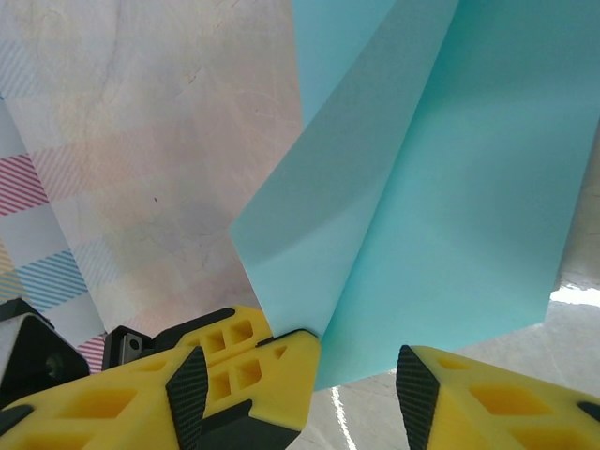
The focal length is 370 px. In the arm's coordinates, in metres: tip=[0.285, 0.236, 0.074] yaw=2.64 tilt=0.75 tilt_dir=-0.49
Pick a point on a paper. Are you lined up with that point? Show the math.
Paper: at (455, 267)
Where the gripper would land if lowered vertically: (419, 264)
Gap right in the image ≈ 0.013 m
Gap up in the image ≈ 0.004 m
Image right, in the arm's axes = (cos(yaw), sin(yaw)) = (cos(2.64), sin(2.64)) = (-0.877, 0.481)
Image up, in the arm's axes = (-sin(yaw), cos(yaw)) = (-0.481, -0.877)
Move = gap right × image right + gap up × image up = 0.013 × (-0.877, 0.481) + 0.004 × (-0.481, -0.877) = (-0.013, 0.003) m
Target = tip + move = (0.285, 0.236) + (-0.013, 0.003) = (0.272, 0.239) m
Distance to move = √((-0.013)² + 0.003²) = 0.013 m
Lined up (within 0.02 m)? 0.013 < 0.02, so yes
